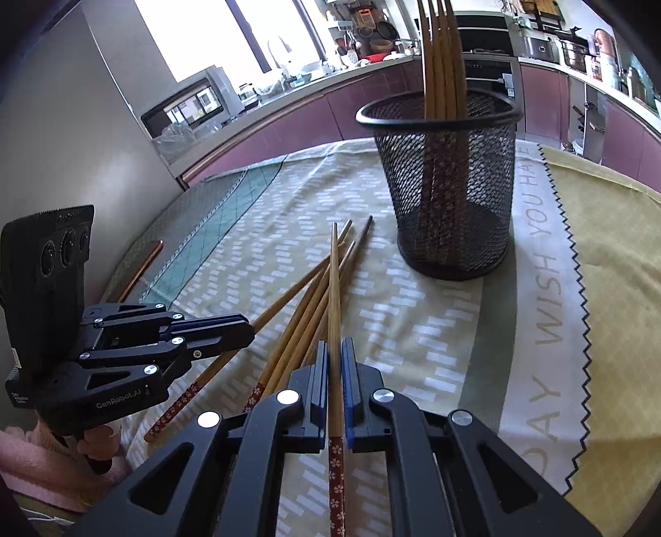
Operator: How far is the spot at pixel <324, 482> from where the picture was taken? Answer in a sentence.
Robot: From the lens, the spot at pixel <324, 482> is about 9.5 cm away.
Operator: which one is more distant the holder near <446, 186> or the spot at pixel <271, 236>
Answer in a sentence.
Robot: Seen from the camera, of the holder near <446, 186> and the spot at pixel <271, 236> the further one is the spot at pixel <271, 236>.
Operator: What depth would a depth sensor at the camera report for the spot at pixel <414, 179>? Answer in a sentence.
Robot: The distance from the camera to the spot at pixel <414, 179> is 10.7 cm.
